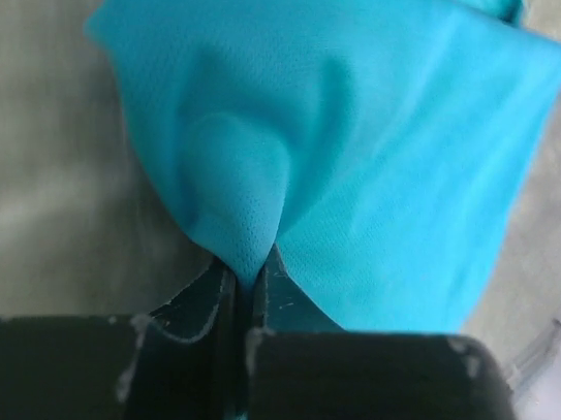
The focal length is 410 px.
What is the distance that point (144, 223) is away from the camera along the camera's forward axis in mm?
129

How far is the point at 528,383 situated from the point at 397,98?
63.2 cm

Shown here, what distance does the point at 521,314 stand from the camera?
0.46 metres

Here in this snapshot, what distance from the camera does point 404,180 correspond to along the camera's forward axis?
20.4 cm

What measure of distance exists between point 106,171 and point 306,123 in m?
0.07

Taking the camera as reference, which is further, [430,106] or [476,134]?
[476,134]

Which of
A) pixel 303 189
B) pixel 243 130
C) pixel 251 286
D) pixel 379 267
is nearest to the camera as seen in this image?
pixel 251 286

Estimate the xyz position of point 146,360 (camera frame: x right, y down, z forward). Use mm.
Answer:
(-12, 14, 37)

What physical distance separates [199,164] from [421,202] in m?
0.14

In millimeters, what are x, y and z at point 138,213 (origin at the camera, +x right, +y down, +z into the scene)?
(-45, 1, 127)

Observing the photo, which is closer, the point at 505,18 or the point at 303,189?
the point at 303,189

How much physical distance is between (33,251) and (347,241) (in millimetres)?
130

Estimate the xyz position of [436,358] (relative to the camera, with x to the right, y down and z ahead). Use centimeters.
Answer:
(1.2, 1.2, 3.2)

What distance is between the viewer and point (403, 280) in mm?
233

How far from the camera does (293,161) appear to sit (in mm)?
144

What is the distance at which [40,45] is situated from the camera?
95 mm

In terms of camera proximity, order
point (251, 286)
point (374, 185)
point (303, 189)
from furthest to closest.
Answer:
point (374, 185)
point (303, 189)
point (251, 286)

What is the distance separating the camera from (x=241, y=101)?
0.12 meters

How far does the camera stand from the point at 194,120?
12.0 centimetres

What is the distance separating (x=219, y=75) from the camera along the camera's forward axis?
4.63 inches

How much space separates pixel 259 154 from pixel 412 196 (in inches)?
4.60

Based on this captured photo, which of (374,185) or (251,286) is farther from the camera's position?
(374,185)

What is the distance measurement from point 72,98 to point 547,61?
0.26 m
